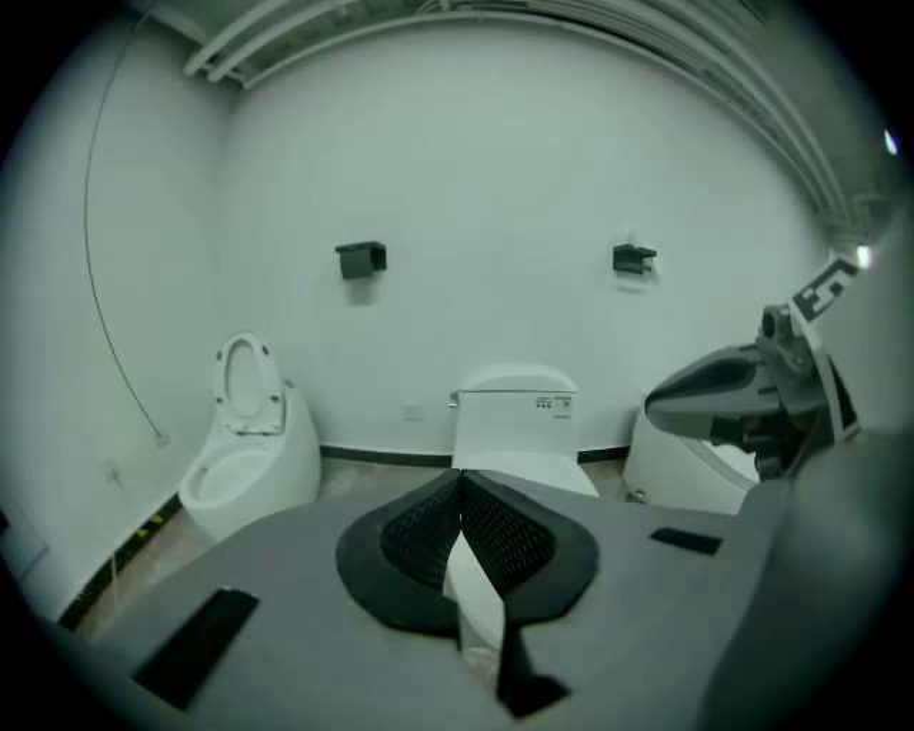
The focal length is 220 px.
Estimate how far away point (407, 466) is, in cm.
110.4
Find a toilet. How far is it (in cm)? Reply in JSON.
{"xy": [264, 440], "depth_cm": 66.0}
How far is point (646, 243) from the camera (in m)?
0.734
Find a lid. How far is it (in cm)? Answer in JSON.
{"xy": [500, 377], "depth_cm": 64.3}
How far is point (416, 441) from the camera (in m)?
1.091
